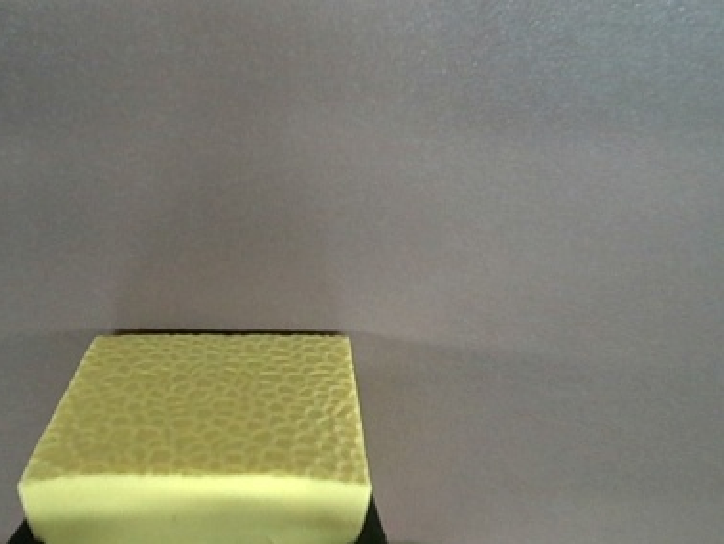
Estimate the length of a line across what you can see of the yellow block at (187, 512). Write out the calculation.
Real span ≈ 5.6 cm
Edge pixels: (25, 512), (364, 512)
Span in pixels = 364 - 25 = 339 px
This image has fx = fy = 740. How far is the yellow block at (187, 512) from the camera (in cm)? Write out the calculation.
Depth = focal length · real span / span in pixels = 740 · 5.6 / 339 = 12.2 cm
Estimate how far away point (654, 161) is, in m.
0.163
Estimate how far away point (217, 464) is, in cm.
12.5
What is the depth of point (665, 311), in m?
0.173
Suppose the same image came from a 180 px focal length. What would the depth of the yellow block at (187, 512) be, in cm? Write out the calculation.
Depth = focal length · real span / span in pixels = 180 · 5.6 / 339 = 3.0 cm
